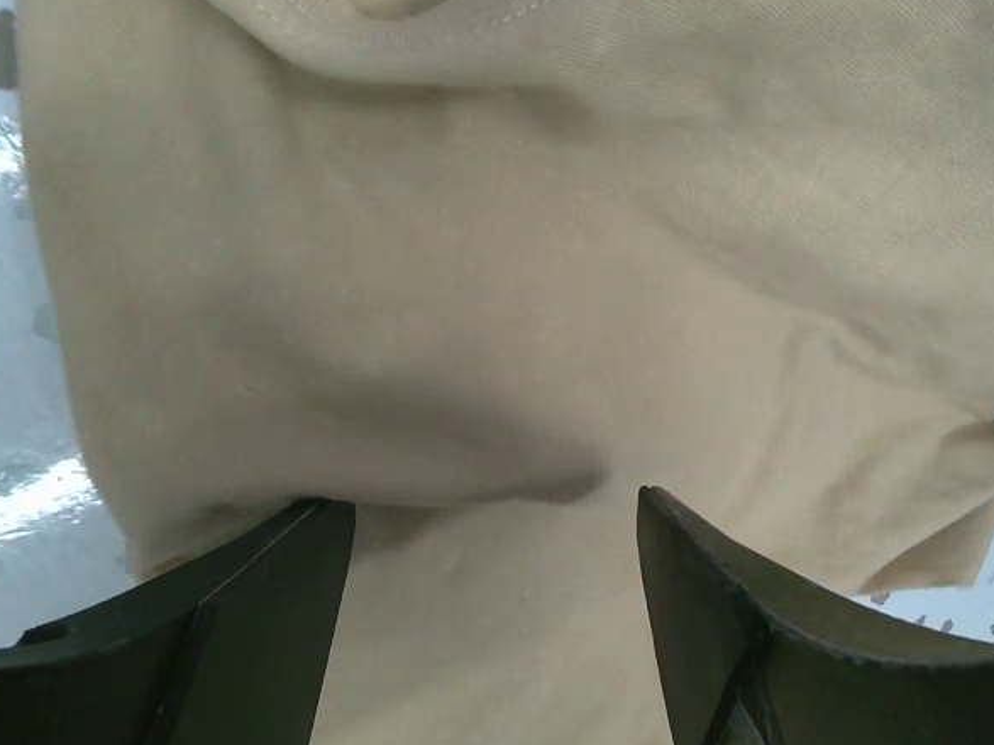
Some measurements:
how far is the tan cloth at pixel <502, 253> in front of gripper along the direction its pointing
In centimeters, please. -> 4.1 cm
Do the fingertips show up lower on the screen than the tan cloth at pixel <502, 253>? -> yes
